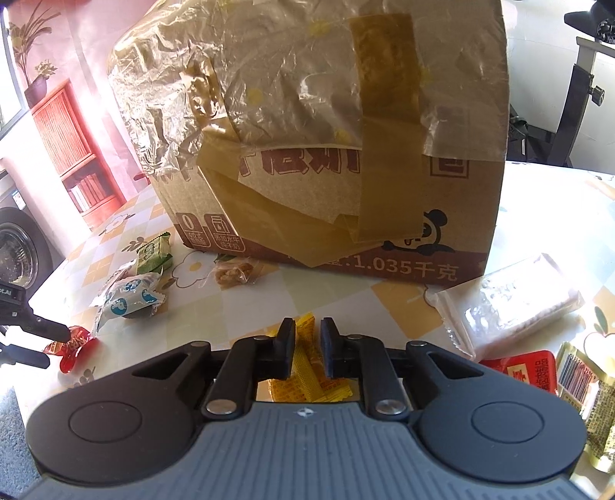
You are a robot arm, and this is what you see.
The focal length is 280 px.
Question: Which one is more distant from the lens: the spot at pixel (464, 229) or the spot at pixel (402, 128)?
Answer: The spot at pixel (464, 229)

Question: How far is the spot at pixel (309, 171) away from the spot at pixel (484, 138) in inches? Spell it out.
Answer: Four inches

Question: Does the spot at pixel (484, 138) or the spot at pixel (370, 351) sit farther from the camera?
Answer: The spot at pixel (484, 138)

